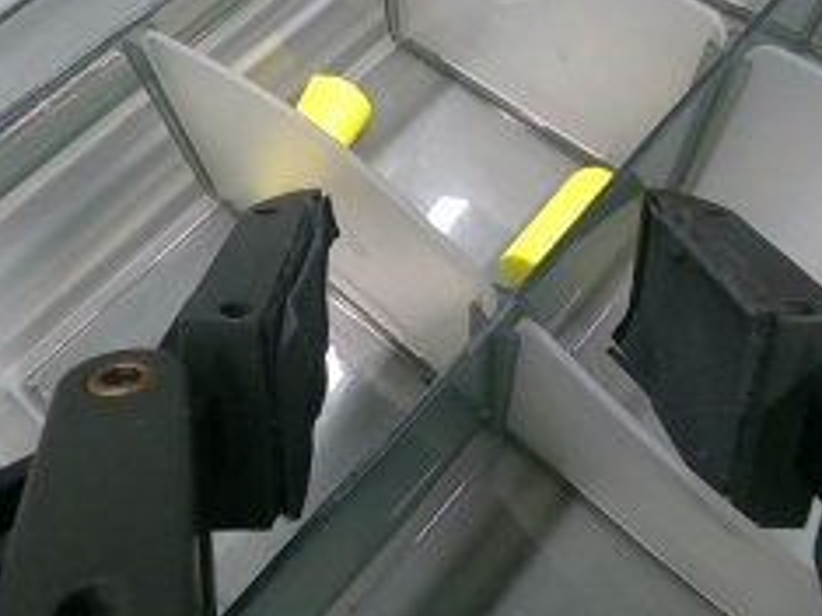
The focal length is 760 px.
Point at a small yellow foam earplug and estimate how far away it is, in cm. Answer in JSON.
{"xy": [334, 103], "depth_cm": 13.2}
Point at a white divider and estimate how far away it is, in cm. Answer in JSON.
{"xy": [267, 155], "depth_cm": 10.0}
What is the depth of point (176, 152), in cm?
12.8
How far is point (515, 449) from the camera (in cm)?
11.4
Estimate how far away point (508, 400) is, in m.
0.096
